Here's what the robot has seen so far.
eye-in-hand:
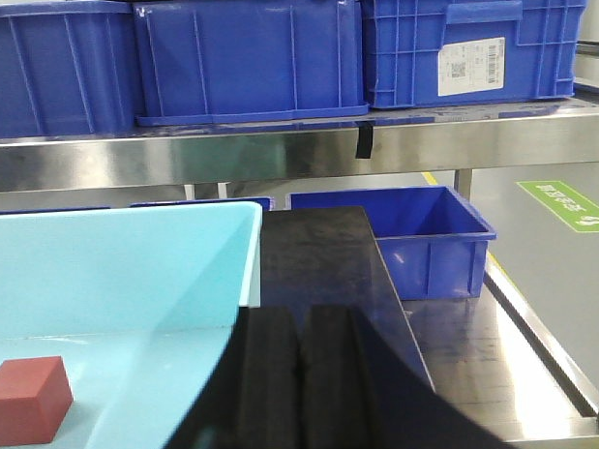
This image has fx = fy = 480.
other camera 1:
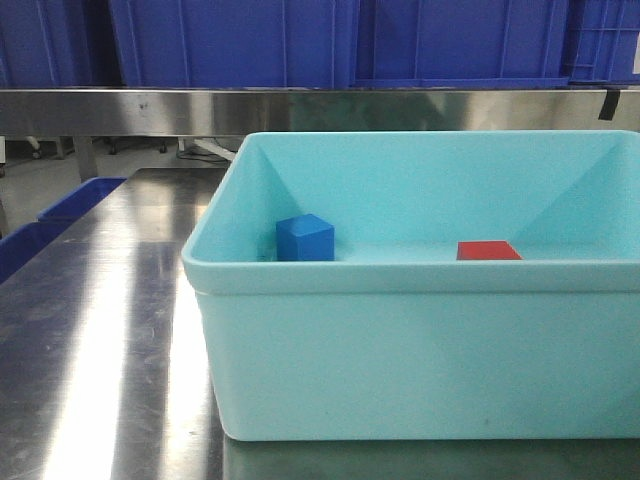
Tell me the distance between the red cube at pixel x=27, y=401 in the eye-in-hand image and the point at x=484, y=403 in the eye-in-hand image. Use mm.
803
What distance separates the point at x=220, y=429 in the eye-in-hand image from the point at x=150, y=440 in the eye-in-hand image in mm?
233
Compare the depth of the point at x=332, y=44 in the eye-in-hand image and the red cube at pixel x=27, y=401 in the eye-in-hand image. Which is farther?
point at x=332, y=44 in the eye-in-hand image
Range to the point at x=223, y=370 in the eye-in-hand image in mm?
91
